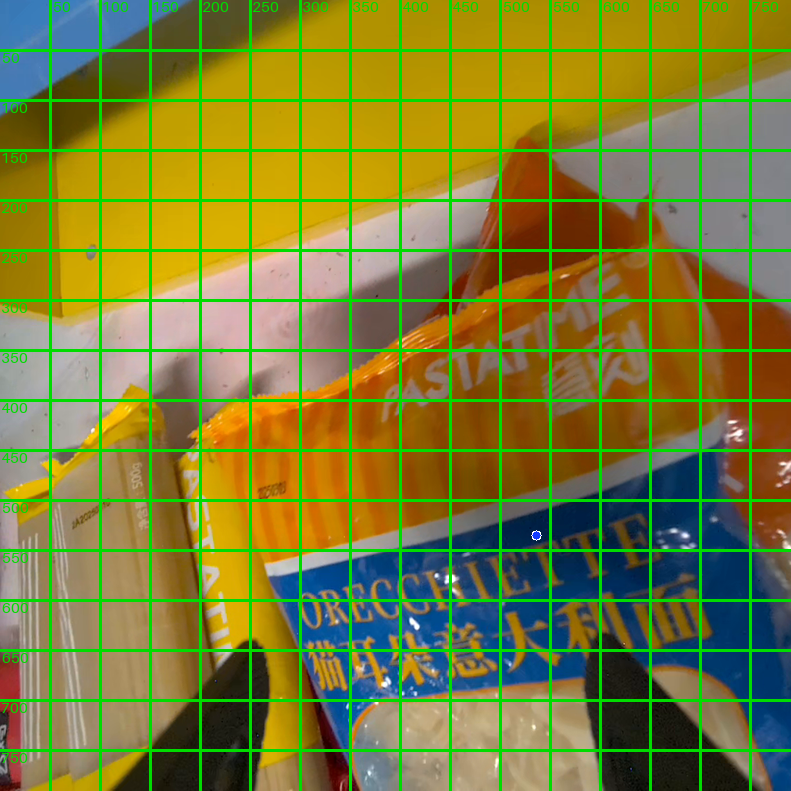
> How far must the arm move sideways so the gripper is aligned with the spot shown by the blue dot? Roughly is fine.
Probably 0.03 meters right.
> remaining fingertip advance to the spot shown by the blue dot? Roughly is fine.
Close to 0.03 meters.
